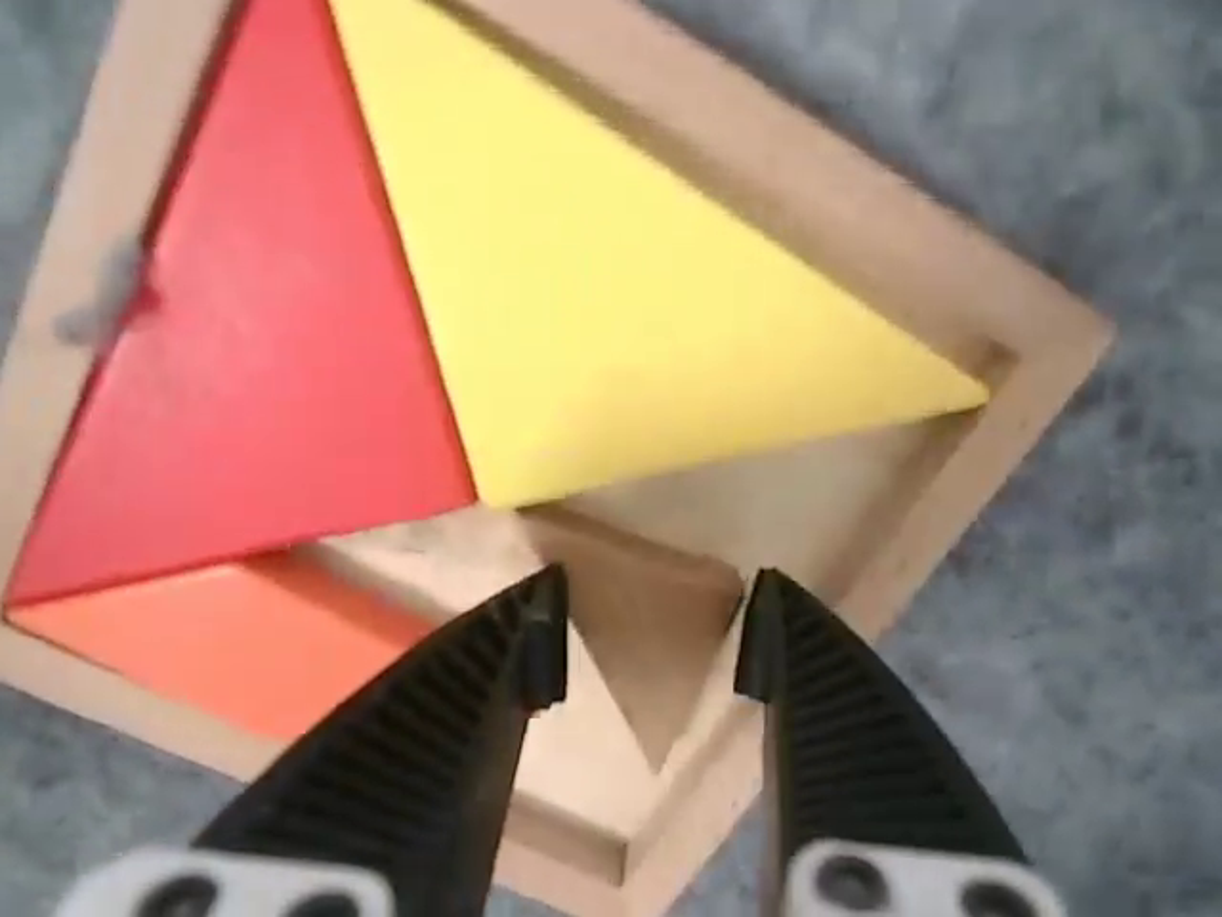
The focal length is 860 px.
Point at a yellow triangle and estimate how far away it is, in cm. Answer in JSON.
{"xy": [625, 333], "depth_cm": 11.2}
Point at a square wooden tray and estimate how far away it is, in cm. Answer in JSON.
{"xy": [854, 514], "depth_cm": 12.8}
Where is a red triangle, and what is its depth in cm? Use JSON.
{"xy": [264, 409], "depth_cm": 11.5}
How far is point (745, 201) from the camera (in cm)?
10.8
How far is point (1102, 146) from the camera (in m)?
0.109
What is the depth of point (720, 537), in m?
0.131
